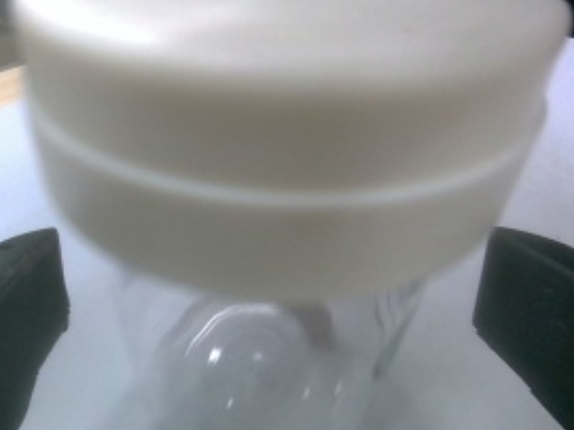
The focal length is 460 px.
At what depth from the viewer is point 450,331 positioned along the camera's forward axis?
0.547 ft

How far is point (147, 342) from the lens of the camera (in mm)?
149

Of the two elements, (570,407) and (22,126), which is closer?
(570,407)

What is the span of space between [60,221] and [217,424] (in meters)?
0.113

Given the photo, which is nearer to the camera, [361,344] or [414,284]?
[361,344]

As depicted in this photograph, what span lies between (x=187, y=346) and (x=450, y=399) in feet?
0.273

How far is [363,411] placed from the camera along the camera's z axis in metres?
0.140

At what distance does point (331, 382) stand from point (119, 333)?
2.81 inches

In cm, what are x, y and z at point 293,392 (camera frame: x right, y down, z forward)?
(0.2, 5.5, 14.2)

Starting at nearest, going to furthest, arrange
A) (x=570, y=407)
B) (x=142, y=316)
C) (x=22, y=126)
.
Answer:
(x=570, y=407), (x=142, y=316), (x=22, y=126)

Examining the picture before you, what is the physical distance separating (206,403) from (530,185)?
0.189 meters

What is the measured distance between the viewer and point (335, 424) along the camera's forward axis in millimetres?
136

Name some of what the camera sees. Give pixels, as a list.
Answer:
- clear jar [274, 388]

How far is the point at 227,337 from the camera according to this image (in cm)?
15.4

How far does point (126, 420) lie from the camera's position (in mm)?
128

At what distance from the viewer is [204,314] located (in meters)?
0.160

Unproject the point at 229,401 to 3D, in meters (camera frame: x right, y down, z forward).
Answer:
(-0.017, 0.056, 0.137)

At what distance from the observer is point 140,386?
13.7 centimetres
